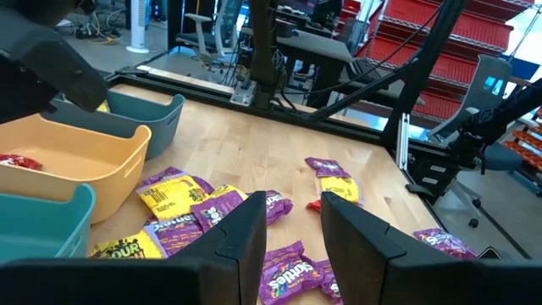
[request] Would a gripper moving from the purple packet near (434, 236) to the yellow packet near (172, 195) need to go rightward in the frame?
[reply] no
[request] Judged from the camera's view, is the sentence 'the purple packet near (434, 236) is not on the gripper's left' true or false?
[reply] true
[request] Is the teal bin near (44, 224) most distant from the right or left edge of the photo?
[reply] right
